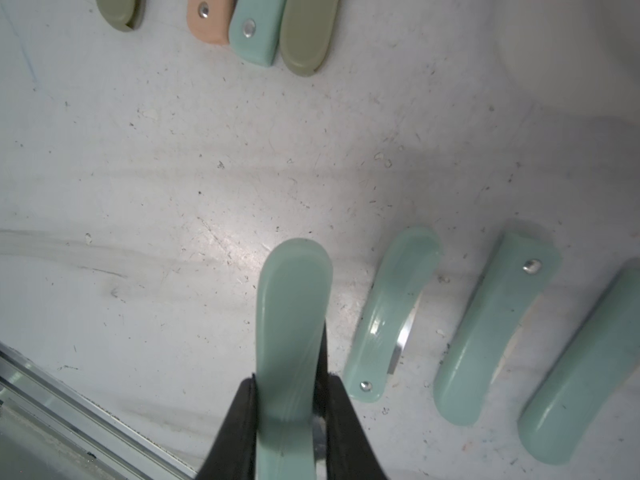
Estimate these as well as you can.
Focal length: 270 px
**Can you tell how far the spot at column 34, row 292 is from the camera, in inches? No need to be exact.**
7 in

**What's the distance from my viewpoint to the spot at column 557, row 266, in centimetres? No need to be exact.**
13 cm

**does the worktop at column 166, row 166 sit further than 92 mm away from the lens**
Yes

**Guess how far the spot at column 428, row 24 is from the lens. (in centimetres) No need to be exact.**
12 cm

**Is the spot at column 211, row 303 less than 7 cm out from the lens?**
No

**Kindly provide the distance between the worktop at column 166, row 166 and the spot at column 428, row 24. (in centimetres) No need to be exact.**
15 cm

